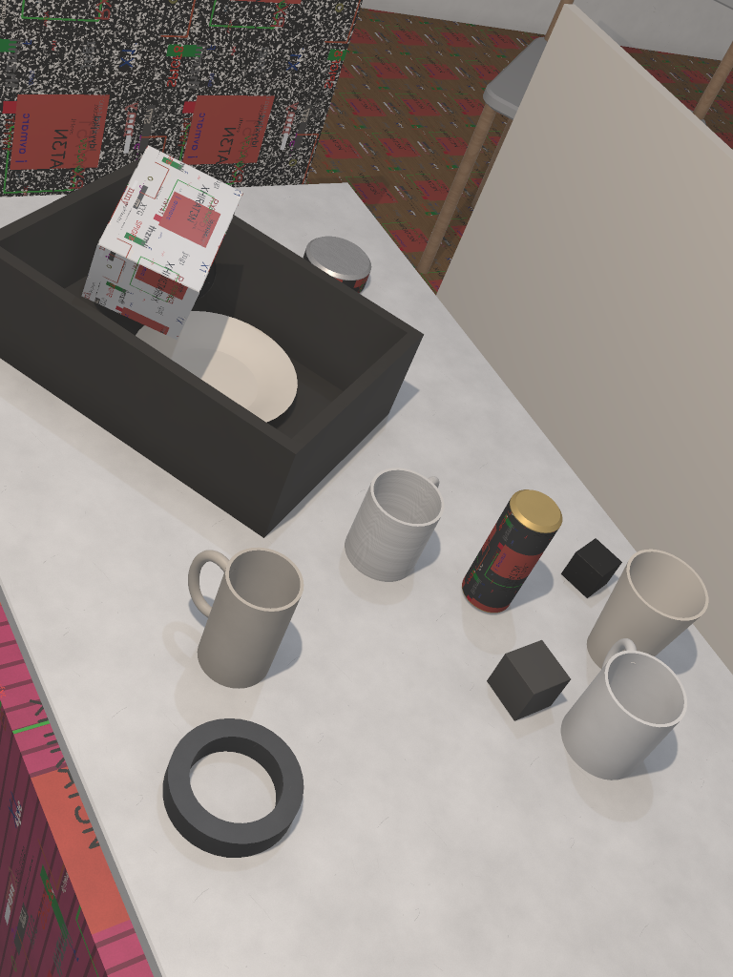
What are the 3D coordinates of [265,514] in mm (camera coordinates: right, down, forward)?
(-97, 25, 1113)

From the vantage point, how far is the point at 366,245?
1.536 m

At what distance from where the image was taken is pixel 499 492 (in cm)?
128.4

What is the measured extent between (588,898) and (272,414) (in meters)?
0.566

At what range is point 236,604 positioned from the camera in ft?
3.059

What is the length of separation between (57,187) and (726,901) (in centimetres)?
116.9

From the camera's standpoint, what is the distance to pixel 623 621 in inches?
43.26

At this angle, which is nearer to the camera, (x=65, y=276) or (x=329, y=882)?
(x=329, y=882)

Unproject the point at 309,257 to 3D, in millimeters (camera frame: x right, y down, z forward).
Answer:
(-70, -284, 1421)

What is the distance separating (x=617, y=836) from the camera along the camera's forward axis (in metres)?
1.023

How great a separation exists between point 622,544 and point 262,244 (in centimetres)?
51.6

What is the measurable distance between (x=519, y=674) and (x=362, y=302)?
43.6cm

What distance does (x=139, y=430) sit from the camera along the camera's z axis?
1.140m

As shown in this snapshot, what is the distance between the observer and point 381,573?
1.133 m

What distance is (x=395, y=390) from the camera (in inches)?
50.21

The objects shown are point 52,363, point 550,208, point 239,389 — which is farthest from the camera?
point 550,208

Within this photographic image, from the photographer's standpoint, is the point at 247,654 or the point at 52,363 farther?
the point at 52,363
